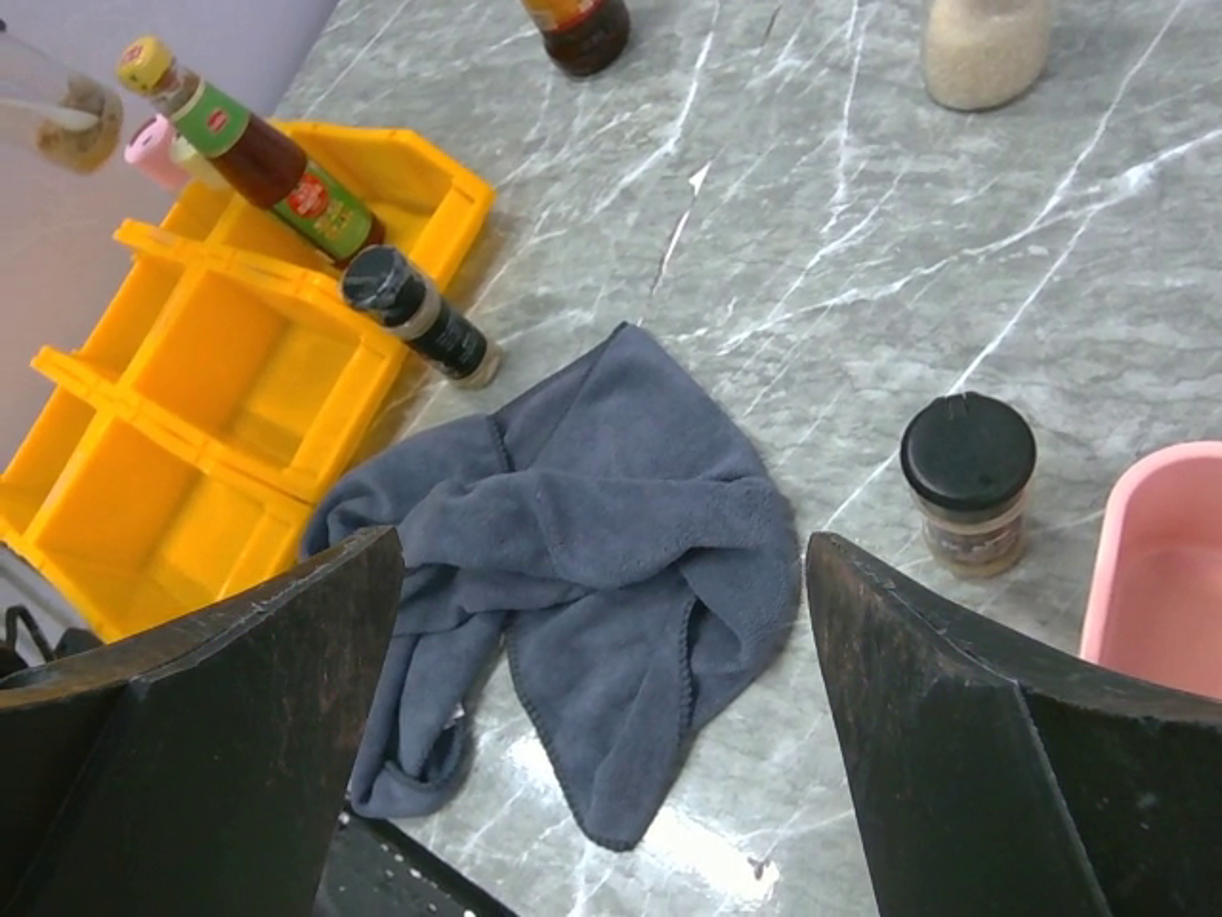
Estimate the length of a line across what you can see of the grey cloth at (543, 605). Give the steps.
Physical size ≈ 24.6 cm
Edge pixels: (447, 424), (654, 814)
Size in pixels = √((654 − 447)² + (814 − 424)²) = 442 px
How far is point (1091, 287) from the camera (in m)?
0.347
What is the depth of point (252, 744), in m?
0.093
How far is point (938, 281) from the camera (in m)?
0.380
